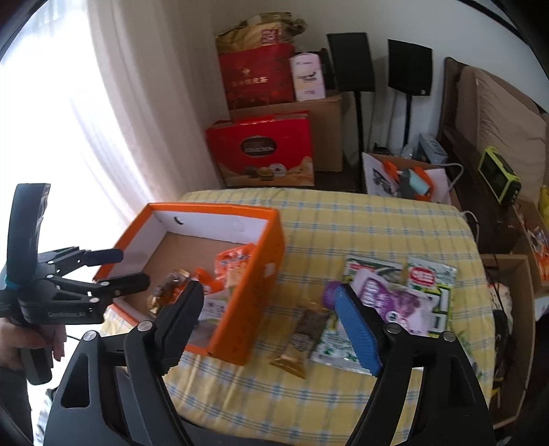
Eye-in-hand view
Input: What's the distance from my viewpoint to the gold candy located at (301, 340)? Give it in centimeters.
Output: The distance from the camera to the gold candy located at (301, 340) is 18.9 centimeters.
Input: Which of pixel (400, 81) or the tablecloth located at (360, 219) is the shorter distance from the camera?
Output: Of pixel (400, 81) and the tablecloth located at (360, 219), the shallower in depth is the tablecloth located at (360, 219).
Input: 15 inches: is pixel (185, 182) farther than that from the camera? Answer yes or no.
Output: Yes.
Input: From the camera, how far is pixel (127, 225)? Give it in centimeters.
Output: From the viewpoint of this photo, pixel (127, 225) is 46.9 centimeters away.
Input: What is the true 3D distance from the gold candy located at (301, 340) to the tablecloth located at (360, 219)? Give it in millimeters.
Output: Between the gold candy located at (301, 340) and the tablecloth located at (360, 219), the distance is 208 millimeters.
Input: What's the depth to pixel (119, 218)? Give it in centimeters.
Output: Measured from the camera, pixel (119, 218) is 44.3 centimeters away.
